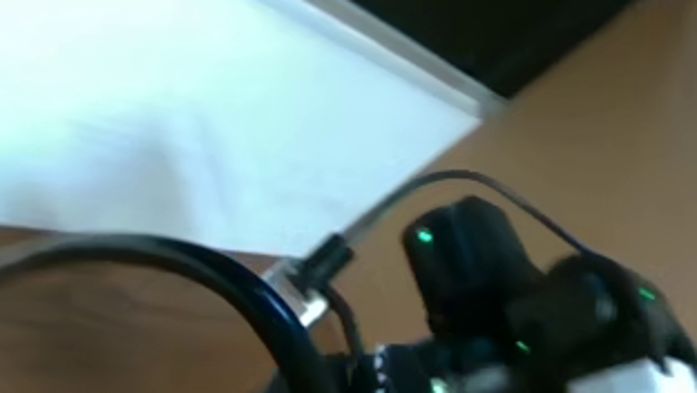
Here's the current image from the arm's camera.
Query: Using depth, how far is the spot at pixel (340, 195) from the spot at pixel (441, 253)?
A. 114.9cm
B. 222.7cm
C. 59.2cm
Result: C. 59.2cm
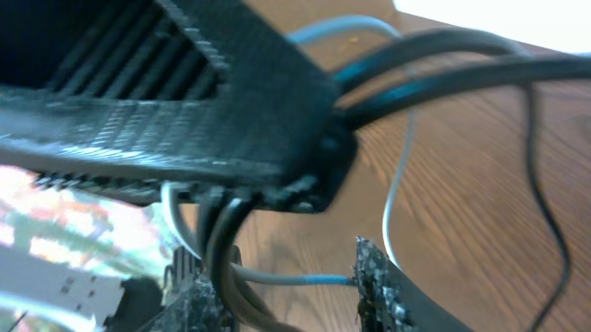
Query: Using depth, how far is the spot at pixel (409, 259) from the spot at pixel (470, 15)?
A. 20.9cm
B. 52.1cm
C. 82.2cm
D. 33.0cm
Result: B. 52.1cm
